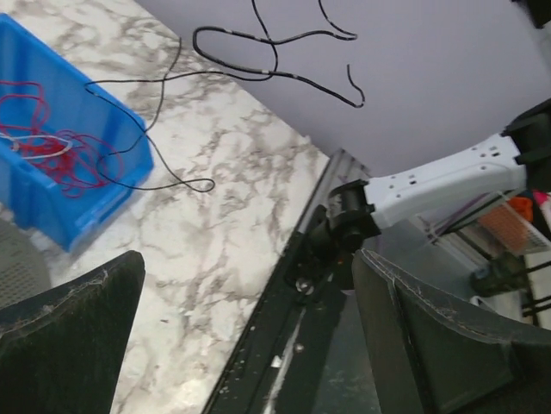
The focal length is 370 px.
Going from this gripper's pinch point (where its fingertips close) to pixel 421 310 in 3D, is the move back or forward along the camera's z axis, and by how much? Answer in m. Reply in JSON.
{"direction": "back", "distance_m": 0.061}

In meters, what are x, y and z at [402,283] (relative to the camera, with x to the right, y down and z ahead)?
(0.036, 0.021, 0.105)

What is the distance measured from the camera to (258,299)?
542 millimetres

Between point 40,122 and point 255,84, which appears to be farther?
point 255,84

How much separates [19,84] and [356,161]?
26.07 inches

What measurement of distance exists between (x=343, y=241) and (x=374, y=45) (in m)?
0.404

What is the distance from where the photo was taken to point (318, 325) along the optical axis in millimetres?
566

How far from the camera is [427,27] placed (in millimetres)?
666

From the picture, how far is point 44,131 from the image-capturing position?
1.610 ft

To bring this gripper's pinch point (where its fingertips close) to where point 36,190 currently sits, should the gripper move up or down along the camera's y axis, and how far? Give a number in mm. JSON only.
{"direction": "up", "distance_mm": 37}

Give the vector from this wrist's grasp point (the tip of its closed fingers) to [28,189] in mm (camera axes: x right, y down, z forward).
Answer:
(-228, -38, 204)

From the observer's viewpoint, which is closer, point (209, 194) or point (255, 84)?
point (209, 194)

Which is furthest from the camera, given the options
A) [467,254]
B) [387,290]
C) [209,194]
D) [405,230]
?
[467,254]

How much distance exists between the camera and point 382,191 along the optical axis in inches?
20.95

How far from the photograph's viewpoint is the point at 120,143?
47.8 centimetres

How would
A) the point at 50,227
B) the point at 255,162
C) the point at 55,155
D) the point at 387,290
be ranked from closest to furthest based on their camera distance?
the point at 387,290, the point at 50,227, the point at 55,155, the point at 255,162

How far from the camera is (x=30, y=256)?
13.68 inches

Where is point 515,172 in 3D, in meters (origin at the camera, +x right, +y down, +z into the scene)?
(0.296, -0.043, 0.464)

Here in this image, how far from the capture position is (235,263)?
551 mm

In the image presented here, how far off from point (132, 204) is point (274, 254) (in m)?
0.230

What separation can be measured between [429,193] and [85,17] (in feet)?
2.172

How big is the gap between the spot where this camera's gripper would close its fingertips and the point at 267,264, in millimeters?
439

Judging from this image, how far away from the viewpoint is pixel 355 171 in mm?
859

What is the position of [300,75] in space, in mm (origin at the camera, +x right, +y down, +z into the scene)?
(52, -279, 797)

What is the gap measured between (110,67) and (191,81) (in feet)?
0.499

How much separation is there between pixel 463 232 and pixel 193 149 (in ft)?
2.413

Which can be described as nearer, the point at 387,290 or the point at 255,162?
the point at 387,290
